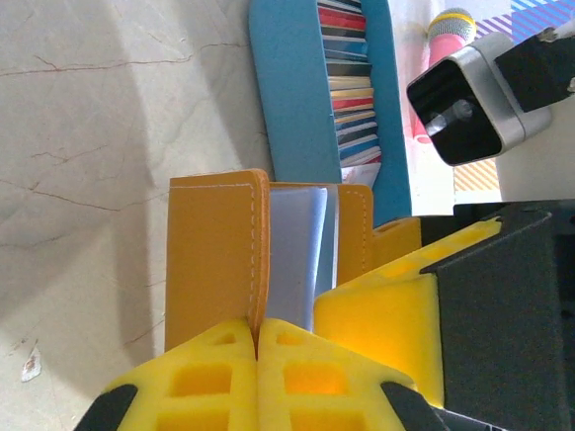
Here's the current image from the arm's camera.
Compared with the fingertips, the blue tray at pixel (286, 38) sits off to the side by 1.5cm to the right.
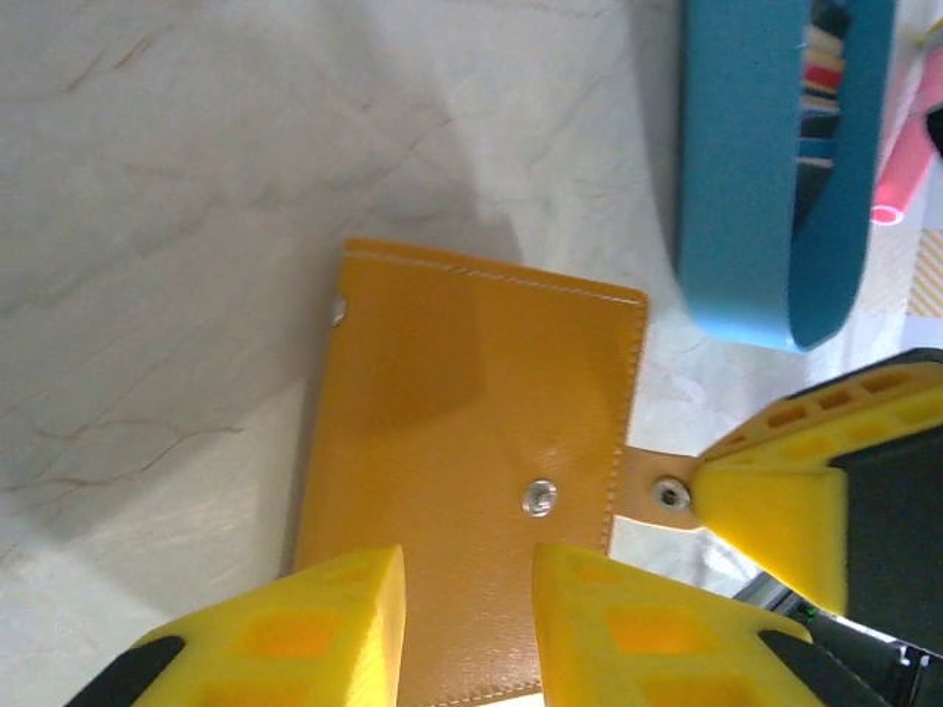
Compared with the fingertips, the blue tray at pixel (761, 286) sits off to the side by 10.5cm to the right.
